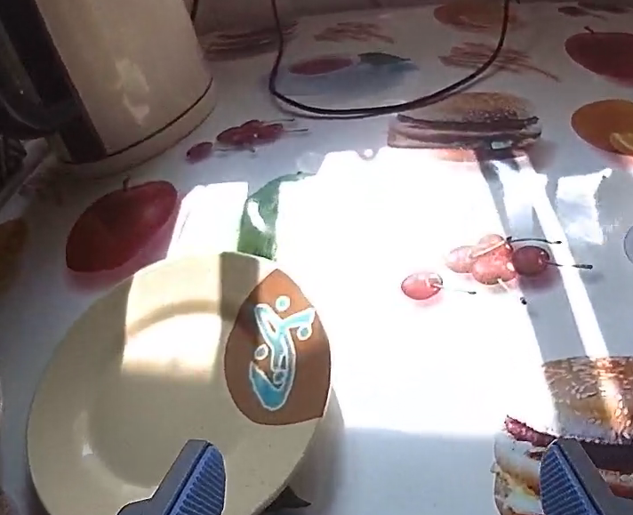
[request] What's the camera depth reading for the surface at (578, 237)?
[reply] ~24.0cm
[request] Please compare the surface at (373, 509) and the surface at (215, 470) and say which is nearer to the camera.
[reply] the surface at (215, 470)
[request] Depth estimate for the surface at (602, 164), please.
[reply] ~27.0cm
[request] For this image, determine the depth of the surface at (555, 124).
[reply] ~30.5cm
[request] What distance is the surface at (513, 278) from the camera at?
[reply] ~23.3cm
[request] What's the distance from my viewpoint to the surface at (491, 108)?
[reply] ~33.0cm
